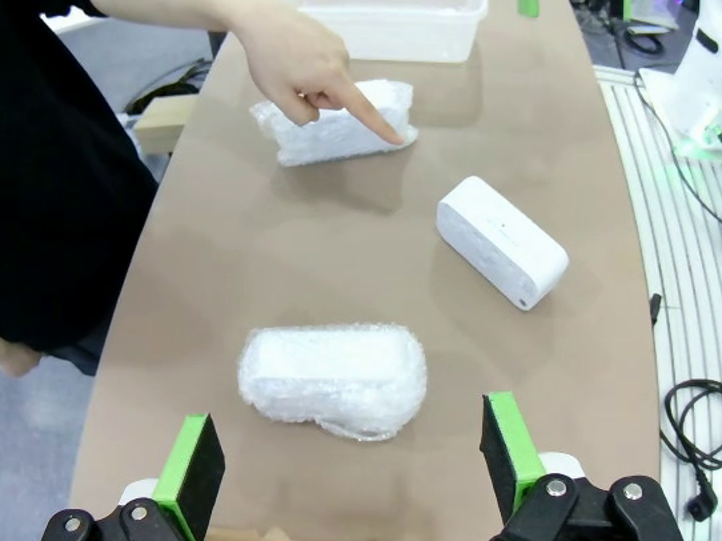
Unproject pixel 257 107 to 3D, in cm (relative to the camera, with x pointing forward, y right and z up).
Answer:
(52.7, -11.7, 18.8)

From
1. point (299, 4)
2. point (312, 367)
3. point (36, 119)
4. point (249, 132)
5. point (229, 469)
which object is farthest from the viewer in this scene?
point (299, 4)

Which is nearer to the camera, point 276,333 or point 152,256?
point 276,333

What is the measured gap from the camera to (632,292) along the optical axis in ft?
1.578

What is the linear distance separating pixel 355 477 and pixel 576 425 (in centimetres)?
21.7

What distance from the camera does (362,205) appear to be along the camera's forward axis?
552mm

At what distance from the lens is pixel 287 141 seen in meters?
0.536

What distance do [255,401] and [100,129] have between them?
0.451 meters

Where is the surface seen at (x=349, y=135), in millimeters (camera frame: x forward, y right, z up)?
(547, -12, 157)

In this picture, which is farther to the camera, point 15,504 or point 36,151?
point 15,504

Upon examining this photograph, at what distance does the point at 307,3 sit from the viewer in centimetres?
74.2

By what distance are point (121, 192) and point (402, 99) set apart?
41.4 centimetres

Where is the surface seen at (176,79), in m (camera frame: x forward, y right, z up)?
(2.011, -0.845, 0.888)

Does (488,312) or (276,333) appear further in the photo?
(488,312)

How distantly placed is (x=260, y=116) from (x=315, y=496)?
15.89 inches

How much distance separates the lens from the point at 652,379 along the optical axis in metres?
0.435

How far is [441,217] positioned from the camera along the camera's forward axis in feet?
1.621

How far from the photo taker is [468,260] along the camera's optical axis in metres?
0.503

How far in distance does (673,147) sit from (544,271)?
1.806ft

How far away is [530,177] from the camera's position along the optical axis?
0.559 meters

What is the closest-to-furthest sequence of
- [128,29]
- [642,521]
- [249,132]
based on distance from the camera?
[642,521] < [249,132] < [128,29]

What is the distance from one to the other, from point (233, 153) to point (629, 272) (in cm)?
50.6

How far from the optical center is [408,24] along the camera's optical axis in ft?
1.939
